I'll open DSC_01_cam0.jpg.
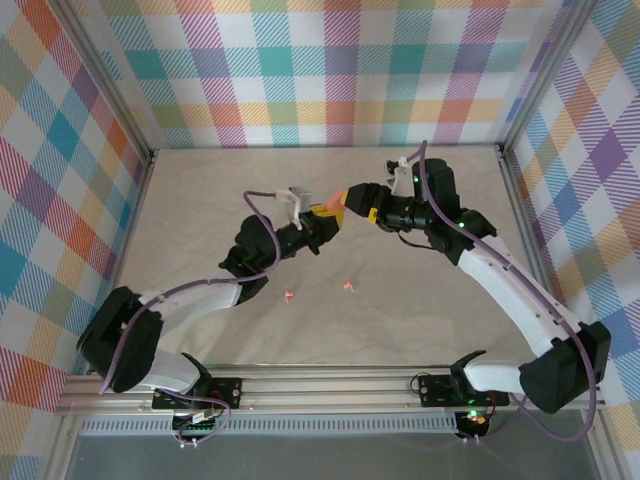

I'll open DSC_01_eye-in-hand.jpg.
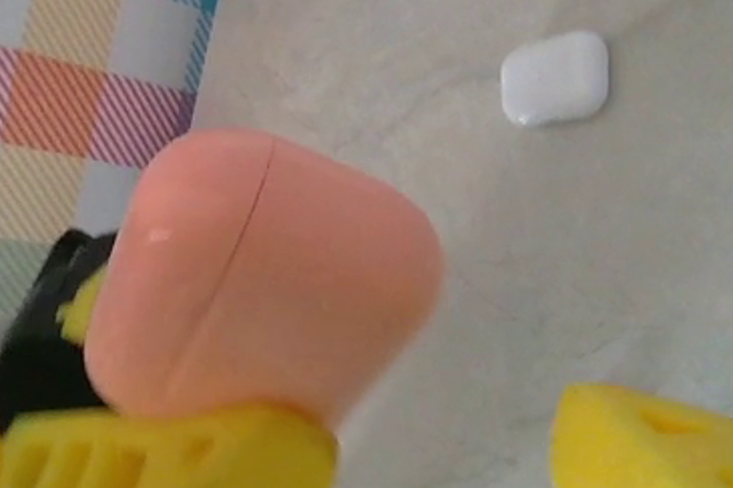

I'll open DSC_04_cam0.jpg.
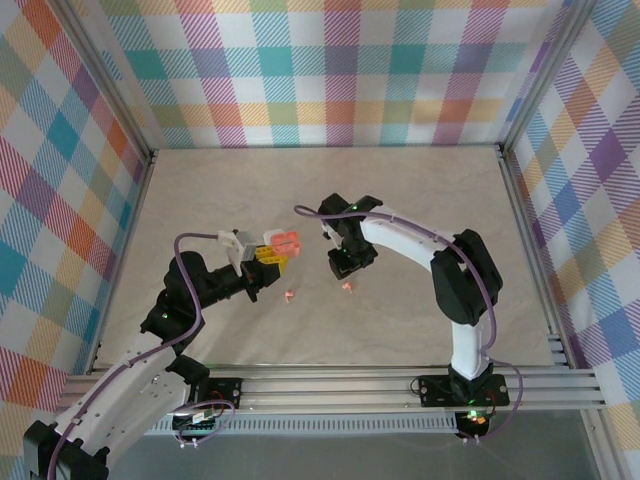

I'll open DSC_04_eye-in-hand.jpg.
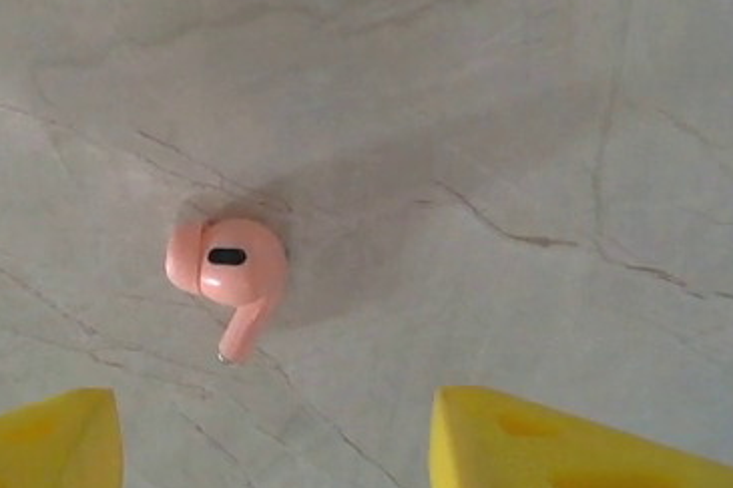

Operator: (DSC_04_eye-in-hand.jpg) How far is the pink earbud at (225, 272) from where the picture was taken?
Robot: 13.7 cm
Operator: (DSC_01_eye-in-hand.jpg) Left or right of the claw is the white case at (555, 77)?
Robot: Right
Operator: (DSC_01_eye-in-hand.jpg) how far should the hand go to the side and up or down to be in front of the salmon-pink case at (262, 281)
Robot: 0.1 cm to the left and 1.0 cm up
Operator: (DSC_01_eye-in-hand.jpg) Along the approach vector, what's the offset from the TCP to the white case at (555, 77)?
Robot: 30.7 cm
